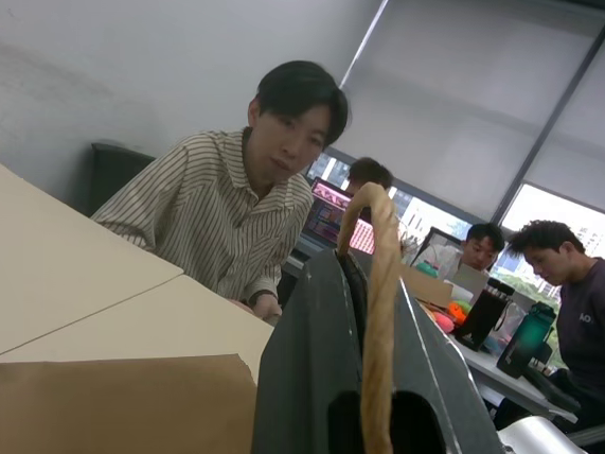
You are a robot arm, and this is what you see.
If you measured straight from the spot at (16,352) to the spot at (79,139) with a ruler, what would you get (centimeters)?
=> Just about 79.3cm.
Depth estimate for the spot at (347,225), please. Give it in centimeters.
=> It's about 8.9cm away.
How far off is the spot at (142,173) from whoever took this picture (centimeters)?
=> Depth: 87.8cm.
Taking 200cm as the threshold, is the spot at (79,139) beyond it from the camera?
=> No
